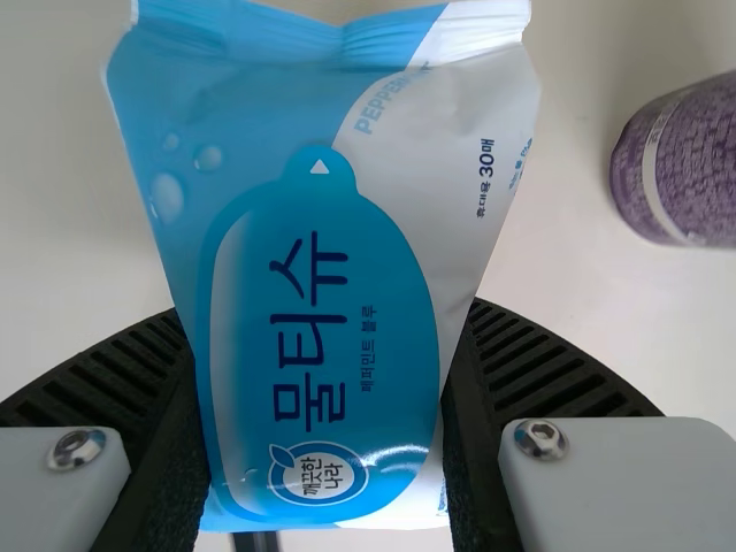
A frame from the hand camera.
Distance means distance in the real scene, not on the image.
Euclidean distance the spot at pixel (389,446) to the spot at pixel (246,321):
3.6 centimeters.
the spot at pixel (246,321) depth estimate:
7.7 centimeters.
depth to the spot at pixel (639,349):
18.0 centimeters.
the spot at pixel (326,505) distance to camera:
8.8 centimeters.
